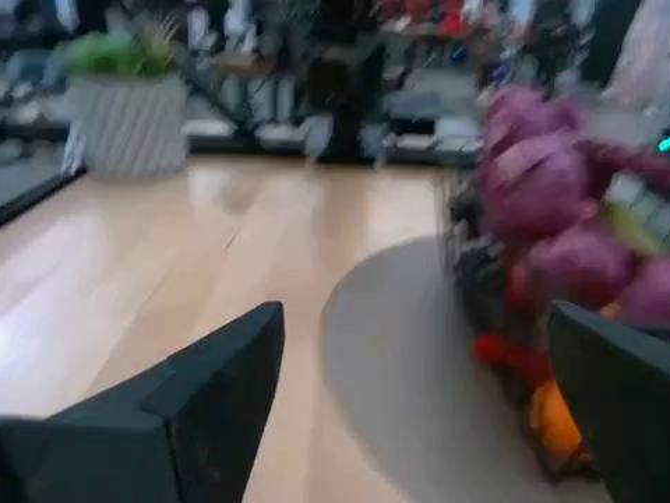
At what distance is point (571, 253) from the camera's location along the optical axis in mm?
210

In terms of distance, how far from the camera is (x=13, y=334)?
1.113 ft

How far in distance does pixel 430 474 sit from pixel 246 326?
7.66 inches

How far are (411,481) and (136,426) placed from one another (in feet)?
0.708

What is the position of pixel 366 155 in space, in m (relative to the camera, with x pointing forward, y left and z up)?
(0.734, -0.053, 0.156)

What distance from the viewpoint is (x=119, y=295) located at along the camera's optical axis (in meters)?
0.388

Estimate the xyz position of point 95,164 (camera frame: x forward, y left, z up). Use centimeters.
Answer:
(63.7, 32.1, 11.8)

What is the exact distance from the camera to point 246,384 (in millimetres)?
87

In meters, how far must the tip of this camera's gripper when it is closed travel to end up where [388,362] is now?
0.223

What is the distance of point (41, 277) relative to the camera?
1.341 feet

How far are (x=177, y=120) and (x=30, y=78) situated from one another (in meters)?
3.198

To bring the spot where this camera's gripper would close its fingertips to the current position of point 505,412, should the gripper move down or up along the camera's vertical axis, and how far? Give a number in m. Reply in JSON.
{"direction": "down", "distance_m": 0.085}

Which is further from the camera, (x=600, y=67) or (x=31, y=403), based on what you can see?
(x=600, y=67)

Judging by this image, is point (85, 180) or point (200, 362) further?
point (85, 180)

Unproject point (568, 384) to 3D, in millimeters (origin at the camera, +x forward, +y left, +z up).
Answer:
(91, -50, -28)

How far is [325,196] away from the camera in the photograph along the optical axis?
0.617 meters

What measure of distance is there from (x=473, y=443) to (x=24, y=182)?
0.618m

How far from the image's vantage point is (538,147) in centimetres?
22.3

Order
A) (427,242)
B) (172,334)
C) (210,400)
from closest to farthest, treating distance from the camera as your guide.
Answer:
(210,400)
(172,334)
(427,242)

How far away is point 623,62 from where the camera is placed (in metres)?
4.525

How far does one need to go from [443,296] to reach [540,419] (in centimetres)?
16.9

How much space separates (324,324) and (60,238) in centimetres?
29.9

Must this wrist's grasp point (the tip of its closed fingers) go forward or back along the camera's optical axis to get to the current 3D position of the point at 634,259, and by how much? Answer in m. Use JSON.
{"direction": "forward", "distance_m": 0.099}

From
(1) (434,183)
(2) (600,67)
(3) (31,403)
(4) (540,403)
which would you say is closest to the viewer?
(4) (540,403)

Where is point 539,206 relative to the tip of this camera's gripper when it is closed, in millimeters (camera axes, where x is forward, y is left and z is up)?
(109, -82, 42)

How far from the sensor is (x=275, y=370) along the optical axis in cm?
10.4

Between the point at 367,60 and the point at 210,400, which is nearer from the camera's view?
the point at 210,400
